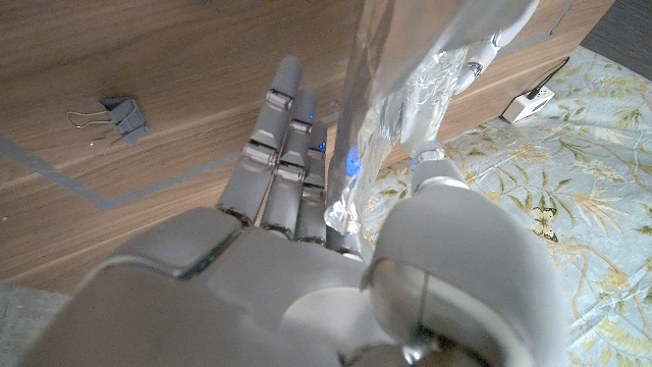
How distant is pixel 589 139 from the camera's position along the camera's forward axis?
0.666 m

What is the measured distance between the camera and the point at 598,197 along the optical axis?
0.532 metres

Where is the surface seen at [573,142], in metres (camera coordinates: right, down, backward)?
(0.711, -0.133, -0.663)

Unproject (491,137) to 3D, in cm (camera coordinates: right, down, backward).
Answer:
(51.3, -15.9, -72.0)

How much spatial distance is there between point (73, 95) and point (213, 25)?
6.66 inches

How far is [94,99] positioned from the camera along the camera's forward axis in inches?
10.31

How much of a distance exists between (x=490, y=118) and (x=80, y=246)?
111.1 centimetres

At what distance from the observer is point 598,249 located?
1.572 ft

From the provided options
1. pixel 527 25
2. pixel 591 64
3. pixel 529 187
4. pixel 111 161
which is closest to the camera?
pixel 111 161

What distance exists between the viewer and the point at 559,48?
25.42 inches

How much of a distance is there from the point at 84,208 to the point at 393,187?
0.638m

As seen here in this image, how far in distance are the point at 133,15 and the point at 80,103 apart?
11.7 cm

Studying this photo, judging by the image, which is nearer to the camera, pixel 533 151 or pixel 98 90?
pixel 98 90

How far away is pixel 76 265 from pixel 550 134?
4.053ft

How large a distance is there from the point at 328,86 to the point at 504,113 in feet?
2.365

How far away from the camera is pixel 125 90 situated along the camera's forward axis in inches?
10.60

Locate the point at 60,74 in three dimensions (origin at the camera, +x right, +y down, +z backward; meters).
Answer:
(-0.279, -0.111, -0.235)

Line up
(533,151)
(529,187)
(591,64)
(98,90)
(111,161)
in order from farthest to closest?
1. (591,64)
2. (533,151)
3. (529,187)
4. (111,161)
5. (98,90)

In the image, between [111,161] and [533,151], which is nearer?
[111,161]

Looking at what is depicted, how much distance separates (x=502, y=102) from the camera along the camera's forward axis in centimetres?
72.8

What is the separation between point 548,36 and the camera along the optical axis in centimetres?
57.6

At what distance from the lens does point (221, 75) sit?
0.999 feet

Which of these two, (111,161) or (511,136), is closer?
(111,161)
